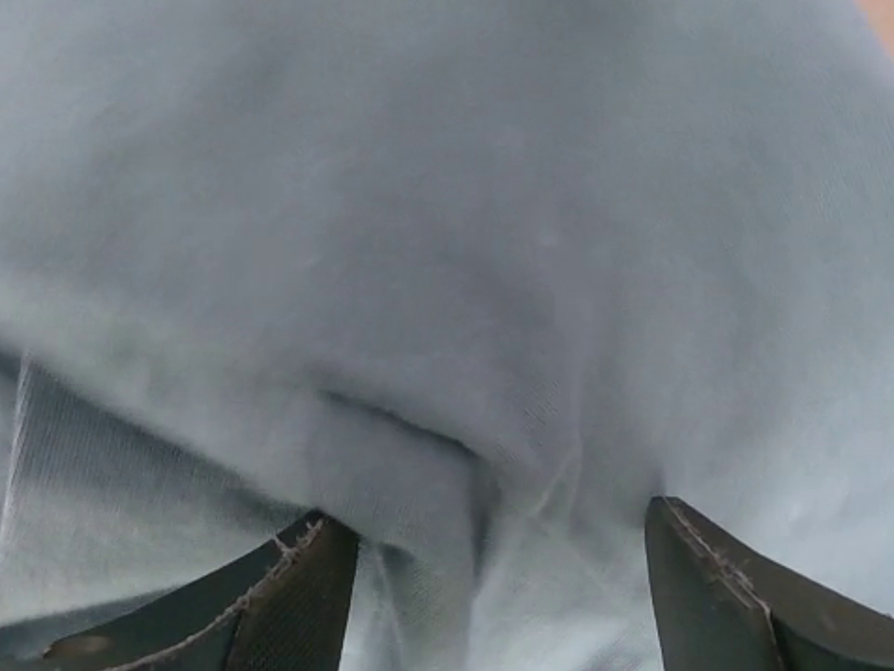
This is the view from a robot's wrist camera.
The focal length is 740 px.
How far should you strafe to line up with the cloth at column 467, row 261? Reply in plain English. Should be 0.6 centimeters to the left.
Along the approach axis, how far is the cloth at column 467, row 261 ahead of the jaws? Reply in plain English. About 2.2 centimeters, forward only.
